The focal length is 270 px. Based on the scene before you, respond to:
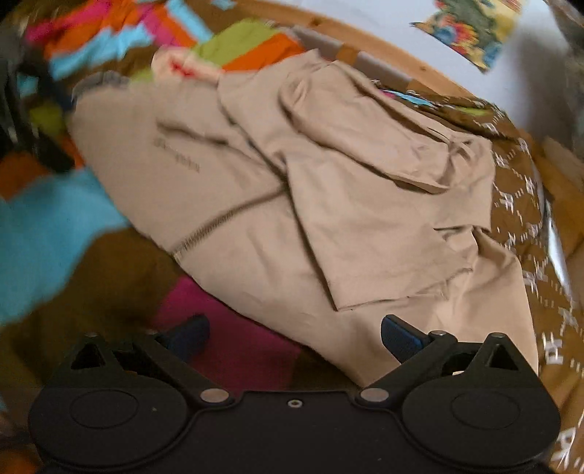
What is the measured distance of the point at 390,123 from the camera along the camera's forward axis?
0.377m

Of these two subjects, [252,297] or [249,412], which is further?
[252,297]

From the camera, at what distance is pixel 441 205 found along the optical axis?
0.313 metres

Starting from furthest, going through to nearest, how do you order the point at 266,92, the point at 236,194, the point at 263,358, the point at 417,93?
1. the point at 417,93
2. the point at 266,92
3. the point at 236,194
4. the point at 263,358

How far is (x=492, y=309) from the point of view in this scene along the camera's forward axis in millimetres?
190

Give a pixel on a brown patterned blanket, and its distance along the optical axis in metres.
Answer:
(522, 204), 0.330 metres

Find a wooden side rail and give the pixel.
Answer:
[562,160]

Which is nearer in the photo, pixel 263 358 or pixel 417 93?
pixel 263 358

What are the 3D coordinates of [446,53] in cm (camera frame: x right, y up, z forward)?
(39.3, 51.0, 48.9)

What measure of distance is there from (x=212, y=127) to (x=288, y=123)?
0.387 feet

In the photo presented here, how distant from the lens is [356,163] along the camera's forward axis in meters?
0.341

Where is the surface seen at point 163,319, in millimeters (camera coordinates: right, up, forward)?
(-78, -41, 143)

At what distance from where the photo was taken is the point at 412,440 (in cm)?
4.0

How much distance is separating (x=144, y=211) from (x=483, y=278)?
0.311 meters

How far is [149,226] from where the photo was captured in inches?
6.95

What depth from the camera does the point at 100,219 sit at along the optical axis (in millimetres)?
167

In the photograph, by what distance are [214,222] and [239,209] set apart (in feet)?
0.096

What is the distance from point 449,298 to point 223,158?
25.2 centimetres

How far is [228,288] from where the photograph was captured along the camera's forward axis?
0.162 metres
